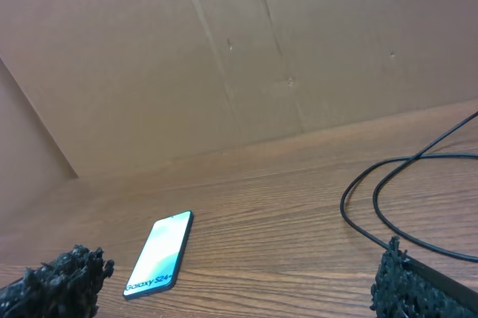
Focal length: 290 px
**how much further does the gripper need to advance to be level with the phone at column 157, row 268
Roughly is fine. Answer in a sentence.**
Moving straight along its axis, the tool tip reaches the level of the phone at column 157, row 268 after 23 centimetres.

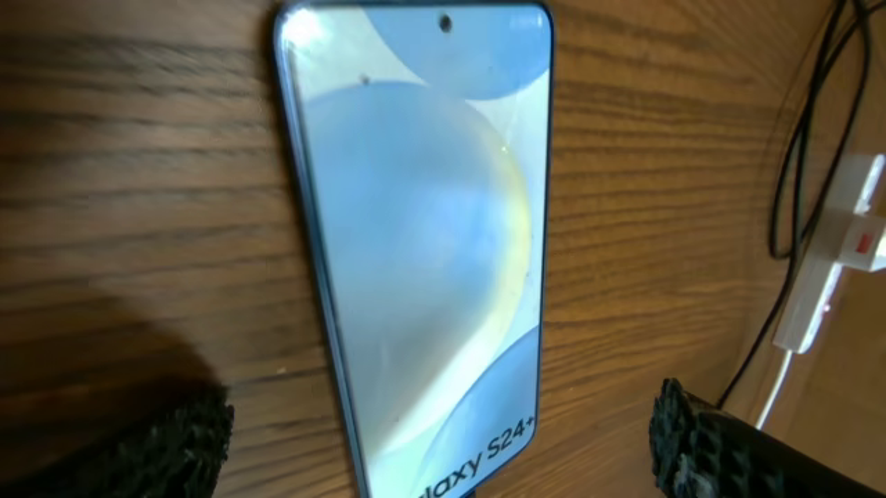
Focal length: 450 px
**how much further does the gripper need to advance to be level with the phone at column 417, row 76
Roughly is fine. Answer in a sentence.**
Moving straight along its axis, the tool tip reaches the level of the phone at column 417, row 76 after 4 centimetres.

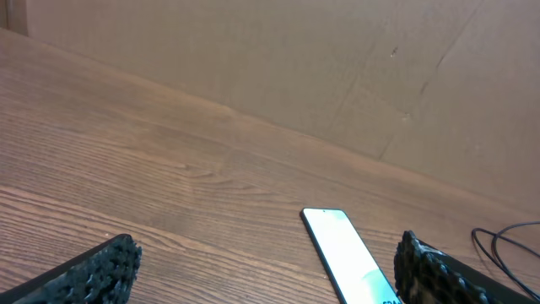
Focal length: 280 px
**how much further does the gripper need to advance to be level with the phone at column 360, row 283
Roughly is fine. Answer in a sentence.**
Moving straight along its axis, the tool tip reaches the level of the phone at column 360, row 283 after 14 centimetres.

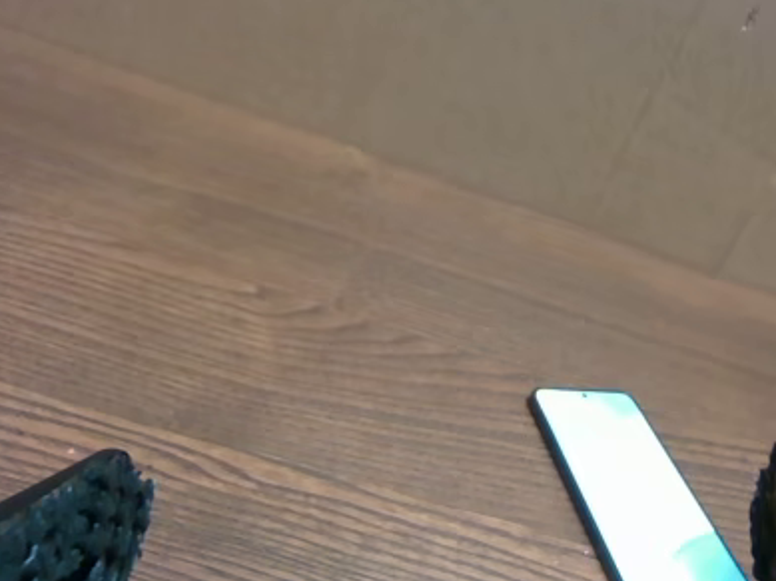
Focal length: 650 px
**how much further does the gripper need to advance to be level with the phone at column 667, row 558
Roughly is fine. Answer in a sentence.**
Moving straight along its axis, the tool tip reaches the level of the phone at column 667, row 558 after 15 centimetres.

